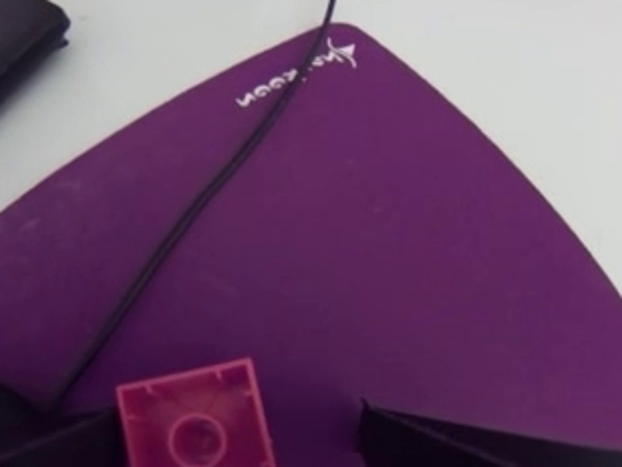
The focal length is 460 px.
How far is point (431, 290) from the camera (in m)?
0.124
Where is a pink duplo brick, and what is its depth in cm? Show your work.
Position in the image: (198, 443)
Opposite edges: (130, 456), (266, 428)
Size in the image = √((266 - 130)² + (456 - 428)²) = 139 px
True size ≈ 3.1 cm
Depth = focal length × true size / size in the image = 460 × 3.1 / 139 = 10.3 cm
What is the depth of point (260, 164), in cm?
14.1
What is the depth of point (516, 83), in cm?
15.3
